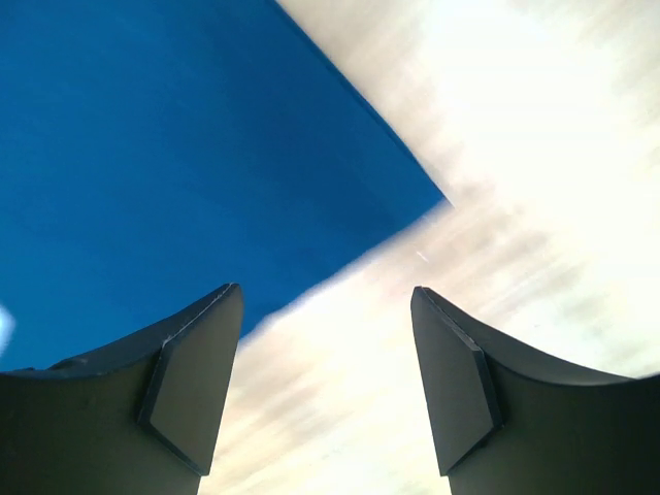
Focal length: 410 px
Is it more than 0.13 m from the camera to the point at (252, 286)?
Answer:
Yes
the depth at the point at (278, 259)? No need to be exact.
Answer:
0.23 m
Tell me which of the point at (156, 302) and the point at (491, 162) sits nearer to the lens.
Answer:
The point at (491, 162)
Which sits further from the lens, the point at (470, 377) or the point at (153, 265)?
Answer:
The point at (153, 265)
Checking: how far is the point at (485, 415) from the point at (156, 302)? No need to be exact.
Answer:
0.22 m
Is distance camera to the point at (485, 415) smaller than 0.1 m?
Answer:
Yes
